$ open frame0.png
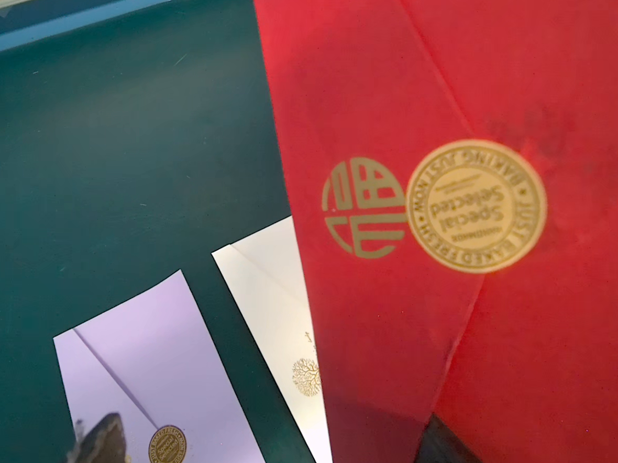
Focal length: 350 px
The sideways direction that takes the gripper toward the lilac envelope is left.
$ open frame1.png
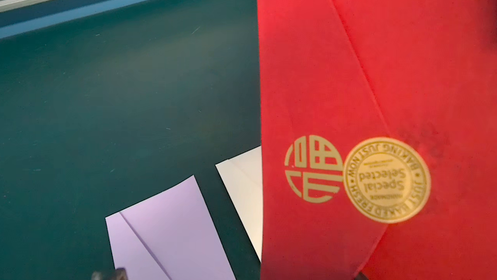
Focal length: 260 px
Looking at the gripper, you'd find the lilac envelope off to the left in this shot.
